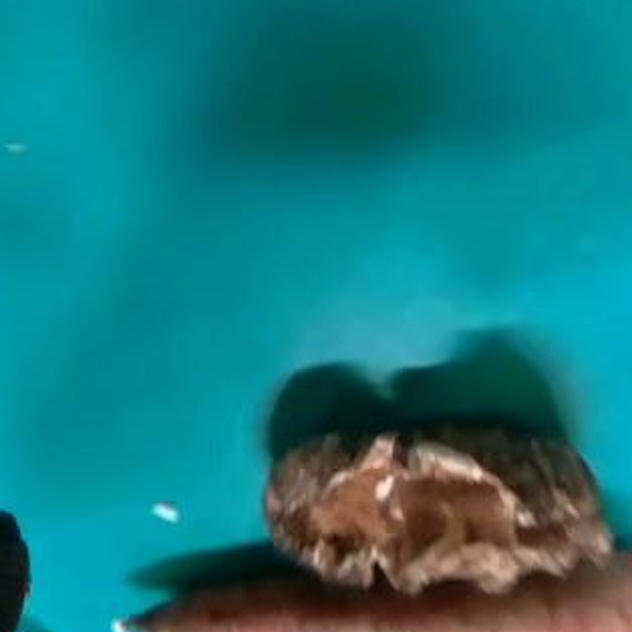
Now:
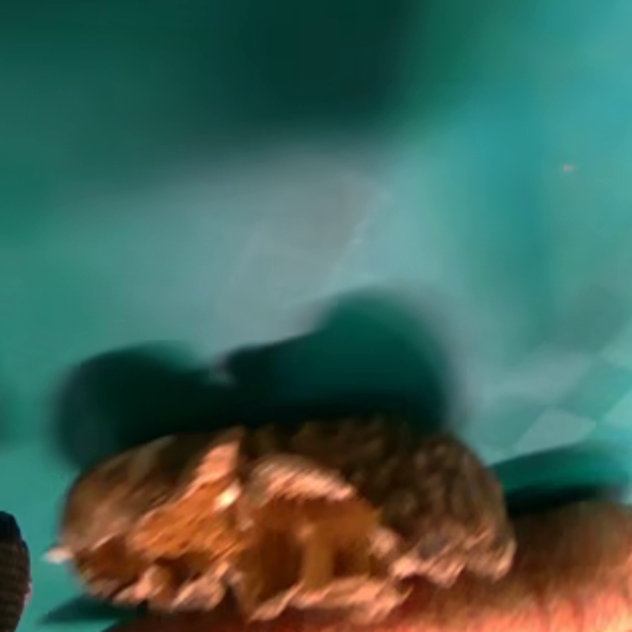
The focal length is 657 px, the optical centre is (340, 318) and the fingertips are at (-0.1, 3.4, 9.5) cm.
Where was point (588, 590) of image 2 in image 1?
[592, 606]
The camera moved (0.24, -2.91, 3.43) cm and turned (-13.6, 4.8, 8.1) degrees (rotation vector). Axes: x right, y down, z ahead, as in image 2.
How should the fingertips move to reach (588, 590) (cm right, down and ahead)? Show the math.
In image 1: (592, 606)
Lens distortion: small
Without the rotation = (592, 606) rotated by (13.6, -4.8, -8.1) degrees = (541, 399)
Shift in y = 399 - 590 = -191 px
Pixels from centre = 399 - 318 = 81 px
Depth = (focal length * move down - pixels from centre * move ahead) / shift = (657 * (-2.91) - 81 * 3.43) / (-191) = (-1911.87 - 277.83) / (-191) = -2189.7 / (-191) = 11.5 cm
Right of the camera = (x - centre x) * depth / focal length = (588 - 340) * 11.5 / 657 = 4.3 cm
Down from the camera = (y - centre y) * depth / focal length = (590 - 318) * 11.5 / 657 = 4.8 cm
Offset = (right, down, depth) - fingertips = (4.3, 4.8, 11.5) - (-0.1, 3.4, 9.5) = (4.4, 1.4, 2.0) cm
Between the fingers? no
